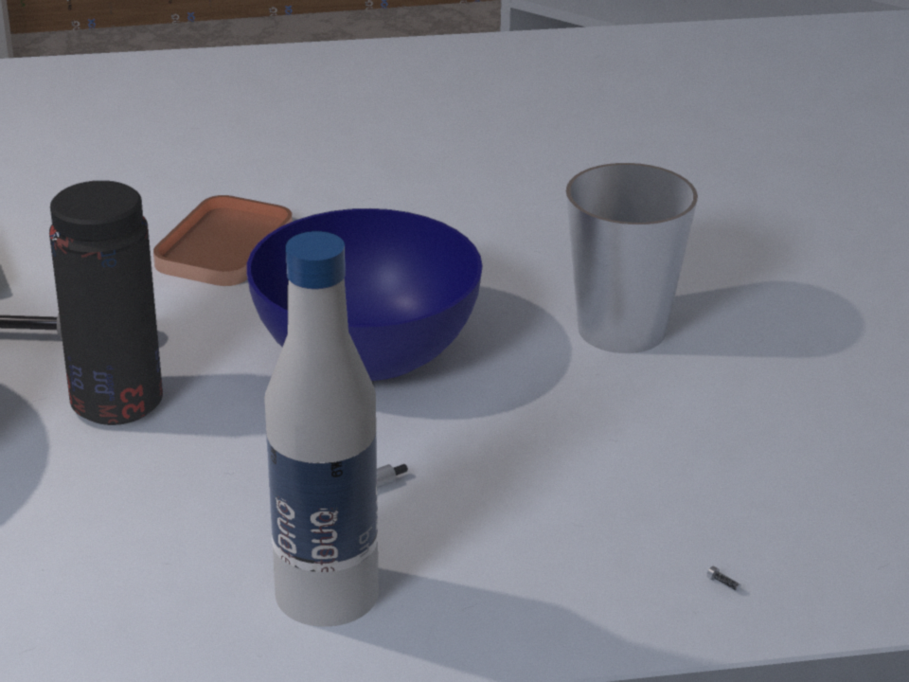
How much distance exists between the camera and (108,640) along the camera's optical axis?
1035 mm

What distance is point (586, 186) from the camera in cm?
128.7

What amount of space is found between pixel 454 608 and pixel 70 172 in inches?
24.43

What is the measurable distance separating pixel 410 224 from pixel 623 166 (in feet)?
0.512

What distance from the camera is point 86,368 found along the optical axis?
3.878 feet

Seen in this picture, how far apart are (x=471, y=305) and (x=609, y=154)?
364 mm

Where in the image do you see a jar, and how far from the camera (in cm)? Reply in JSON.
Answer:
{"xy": [106, 301], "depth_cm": 115.3}

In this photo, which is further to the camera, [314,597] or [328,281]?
[314,597]

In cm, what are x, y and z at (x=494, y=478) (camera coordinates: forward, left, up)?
(116.6, -2.5, -8.7)

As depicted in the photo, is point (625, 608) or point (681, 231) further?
point (681, 231)

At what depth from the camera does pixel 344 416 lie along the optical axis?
0.975 meters

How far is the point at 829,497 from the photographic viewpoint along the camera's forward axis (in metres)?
1.153

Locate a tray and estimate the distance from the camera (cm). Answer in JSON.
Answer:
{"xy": [218, 240], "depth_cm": 141.3}

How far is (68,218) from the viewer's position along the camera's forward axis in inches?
44.44

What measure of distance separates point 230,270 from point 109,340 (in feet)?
0.662

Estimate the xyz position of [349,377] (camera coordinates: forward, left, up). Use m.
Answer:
(0.974, 0.055, -0.019)

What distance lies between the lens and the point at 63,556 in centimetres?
109.7

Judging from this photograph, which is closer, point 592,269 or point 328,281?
point 328,281

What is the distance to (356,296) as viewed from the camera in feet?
4.342
